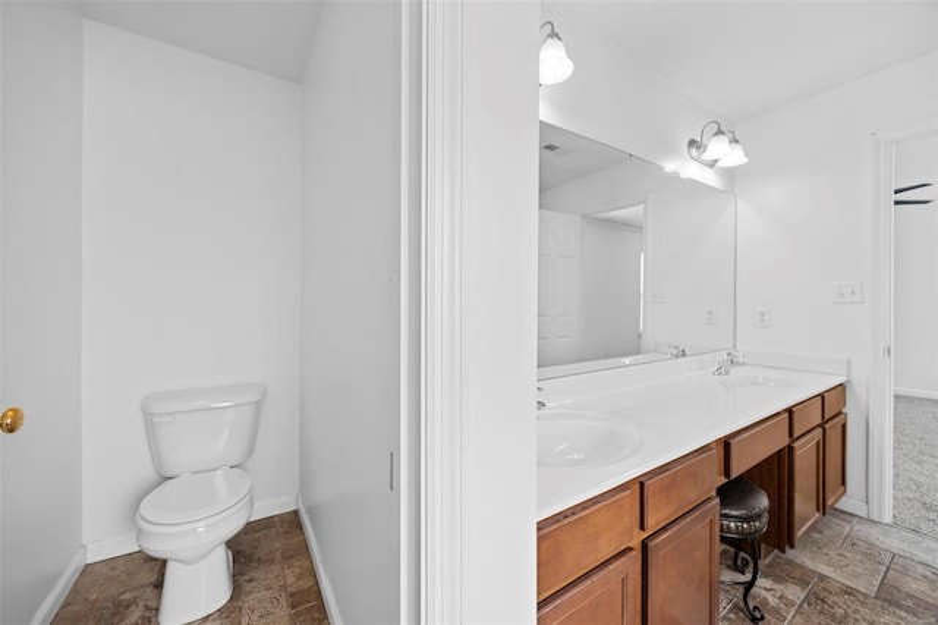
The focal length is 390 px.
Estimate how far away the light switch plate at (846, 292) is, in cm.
214.3
